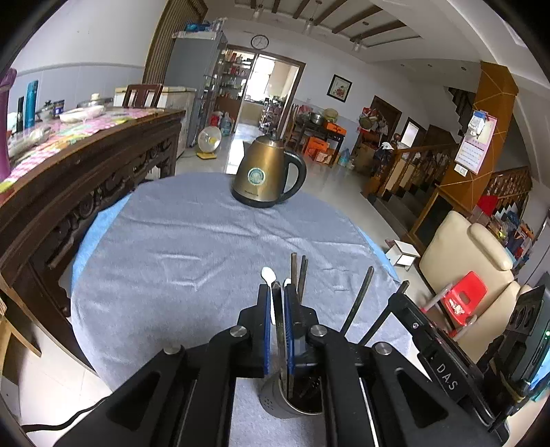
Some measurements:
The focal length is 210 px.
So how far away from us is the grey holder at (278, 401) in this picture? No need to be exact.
The grey holder at (278, 401) lies at roughly 18cm from the camera.
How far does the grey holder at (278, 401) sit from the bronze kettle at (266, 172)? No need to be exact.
Straight-line distance, the bronze kettle at (266, 172) to the grey holder at (278, 401): 56cm.
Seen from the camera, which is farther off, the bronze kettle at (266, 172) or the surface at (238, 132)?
Between the bronze kettle at (266, 172) and the surface at (238, 132), the object deeper in the scene is the surface at (238, 132).
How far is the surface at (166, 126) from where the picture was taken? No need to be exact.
Along the camera's viewing axis, the surface at (166, 126) is 69cm out.
